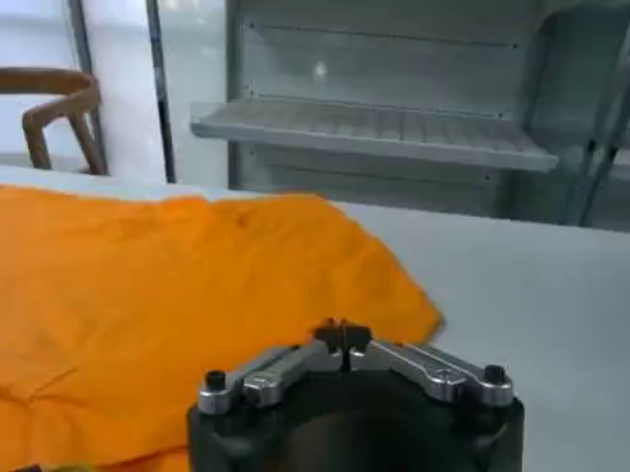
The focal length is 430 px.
Please report the distance between the lens and the spot at pixel x=565, y=21. Answer in a sentence. Answer: That's 1.03 m.
Checking: how far is the spot at pixel x=501, y=23 from the spot at pixel x=12, y=109? Tell me briefly. Answer: ~1.93 m
Can you tell if the spot at pixel x=503, y=121 is closer to the camera than the spot at pixel x=12, y=109? (Y/N) Answer: Y
Distance from camera to the spot at pixel x=273, y=26: does it exceed 0.8 m? (Y/N) Answer: Y
Is the spot at pixel x=454, y=145 more remote from the camera than the spot at pixel x=501, y=23? (Y/N) Answer: N
From this vantage point, how far off is the spot at pixel x=262, y=112? Tell me briefly. Answer: 1.23 m from the camera.
How far is the spot at pixel x=503, y=121 away from the spot at pixel x=273, y=26? Tell me briefly. Answer: Around 0.75 m, point to point.
Can you measure the spot at pixel x=454, y=145 to the spot at pixel x=262, y=112? Tell me briefly. Answer: Straight line: 0.55 m.
